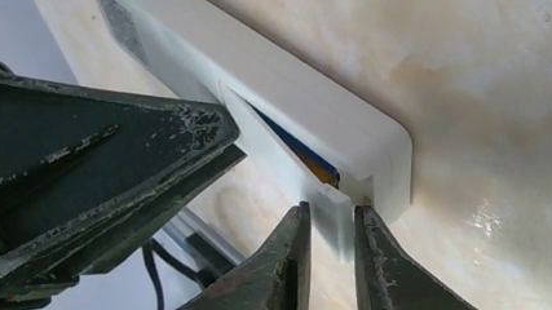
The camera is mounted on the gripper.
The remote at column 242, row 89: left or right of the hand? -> left
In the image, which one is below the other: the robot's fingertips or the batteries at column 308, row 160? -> the robot's fingertips
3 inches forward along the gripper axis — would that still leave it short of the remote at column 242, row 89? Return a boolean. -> false
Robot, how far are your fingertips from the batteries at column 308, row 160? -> 1.6 centimeters
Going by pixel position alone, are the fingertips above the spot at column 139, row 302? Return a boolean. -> true
